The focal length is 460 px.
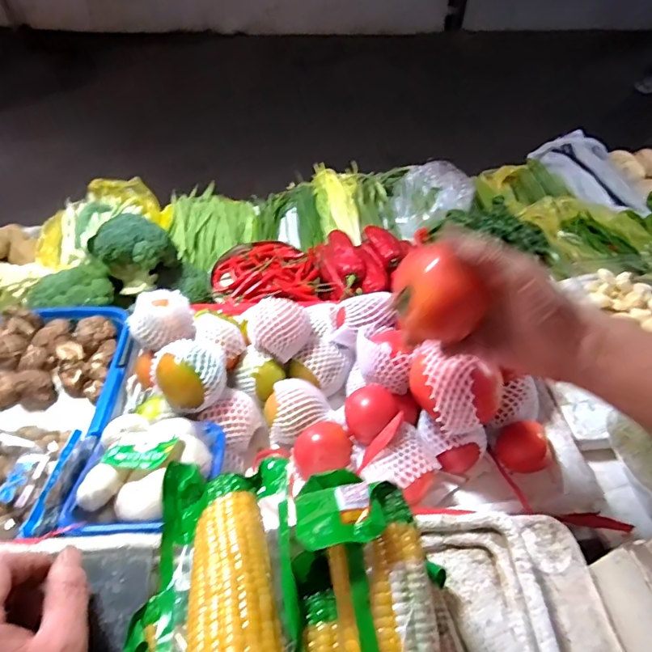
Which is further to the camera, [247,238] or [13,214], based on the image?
[13,214]

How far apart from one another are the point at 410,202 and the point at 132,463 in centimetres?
88.6

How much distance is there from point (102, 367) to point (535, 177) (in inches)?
41.05

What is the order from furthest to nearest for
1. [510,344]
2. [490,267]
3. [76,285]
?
[76,285] > [510,344] > [490,267]

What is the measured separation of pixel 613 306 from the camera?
0.615 meters

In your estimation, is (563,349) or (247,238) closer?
(563,349)

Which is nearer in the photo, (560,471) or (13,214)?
(560,471)

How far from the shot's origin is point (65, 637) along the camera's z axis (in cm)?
25.6

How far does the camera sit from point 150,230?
0.722 meters

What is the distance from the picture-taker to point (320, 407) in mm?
526

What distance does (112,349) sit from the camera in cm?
56.5

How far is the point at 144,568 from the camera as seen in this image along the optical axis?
1.085ft

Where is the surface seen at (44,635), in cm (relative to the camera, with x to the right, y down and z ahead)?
(-15.3, 16.8, 25.2)

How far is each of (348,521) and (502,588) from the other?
0.159m

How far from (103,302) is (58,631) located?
1.629 ft

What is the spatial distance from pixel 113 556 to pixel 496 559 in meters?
0.277

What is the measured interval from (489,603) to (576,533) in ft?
0.758

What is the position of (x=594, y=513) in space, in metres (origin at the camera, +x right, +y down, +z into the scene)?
(0.267, 0.186, 0.461)

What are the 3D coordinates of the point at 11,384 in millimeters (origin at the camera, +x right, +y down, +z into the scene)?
(-357, 67, 528)

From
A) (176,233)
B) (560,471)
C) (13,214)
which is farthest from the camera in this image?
(13,214)

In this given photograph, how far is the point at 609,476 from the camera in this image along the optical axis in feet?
1.647

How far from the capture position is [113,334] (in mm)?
612

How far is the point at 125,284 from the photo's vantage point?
2.445 ft
